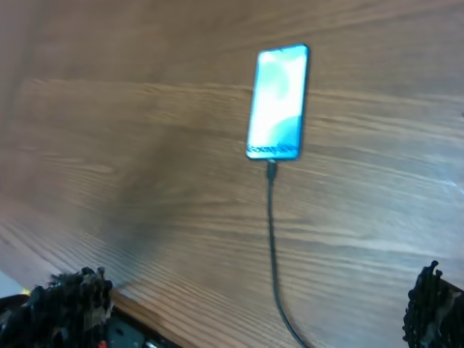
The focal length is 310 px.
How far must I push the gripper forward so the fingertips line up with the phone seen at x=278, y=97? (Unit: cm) 35.1 cm
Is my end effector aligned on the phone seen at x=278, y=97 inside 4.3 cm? Yes
